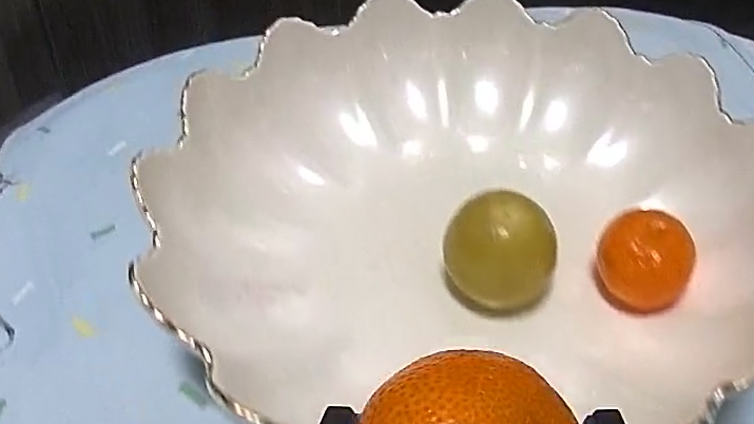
The white bowl seen at (x=311, y=184) stays where it is. Does the green fruit seen at (x=499, y=241) need to be moved left or right to reach it?
[A] left
[B] right
Answer:
[A] left
if the fingers only open to 3 cm, is the green fruit seen at (x=499, y=241) too wide for them?
[A] No
[B] Yes
Answer:
[B] Yes
